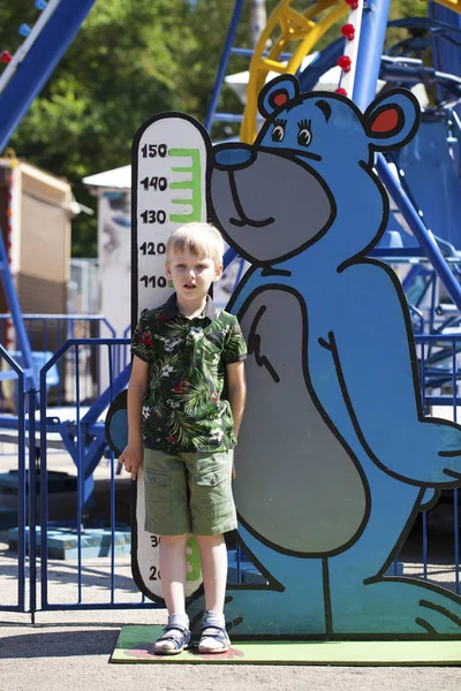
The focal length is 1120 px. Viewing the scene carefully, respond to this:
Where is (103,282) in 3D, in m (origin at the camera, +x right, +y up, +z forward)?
(-1.72, 0.85, 15.08)

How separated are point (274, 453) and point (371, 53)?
259 centimetres

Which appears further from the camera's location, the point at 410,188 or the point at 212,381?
the point at 410,188

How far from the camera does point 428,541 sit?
24.9 feet

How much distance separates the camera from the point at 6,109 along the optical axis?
6656 millimetres

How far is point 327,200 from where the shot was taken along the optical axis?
4703mm

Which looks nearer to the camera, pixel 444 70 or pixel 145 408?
pixel 145 408

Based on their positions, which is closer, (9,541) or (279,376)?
(279,376)

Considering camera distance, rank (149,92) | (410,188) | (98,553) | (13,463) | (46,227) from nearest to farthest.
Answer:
(98,553)
(410,188)
(13,463)
(46,227)
(149,92)

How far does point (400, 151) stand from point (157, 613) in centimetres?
489

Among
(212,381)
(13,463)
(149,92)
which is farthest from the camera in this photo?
(149,92)

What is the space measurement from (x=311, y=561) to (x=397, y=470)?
52 centimetres

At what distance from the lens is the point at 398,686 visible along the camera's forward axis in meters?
4.17

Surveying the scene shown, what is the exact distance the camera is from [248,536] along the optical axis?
185 inches

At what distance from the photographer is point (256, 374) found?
473cm

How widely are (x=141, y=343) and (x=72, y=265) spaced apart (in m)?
21.2

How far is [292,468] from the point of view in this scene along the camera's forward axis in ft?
15.4

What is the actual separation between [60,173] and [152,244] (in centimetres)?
2924

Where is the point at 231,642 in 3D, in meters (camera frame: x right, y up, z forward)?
(0.00, -1.24, 4.66)

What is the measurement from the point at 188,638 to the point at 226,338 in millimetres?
1223

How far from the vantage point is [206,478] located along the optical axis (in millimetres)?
4352

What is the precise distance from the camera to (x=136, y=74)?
33.5 metres

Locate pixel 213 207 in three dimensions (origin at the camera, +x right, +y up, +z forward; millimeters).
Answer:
(-70, 581, 4715)
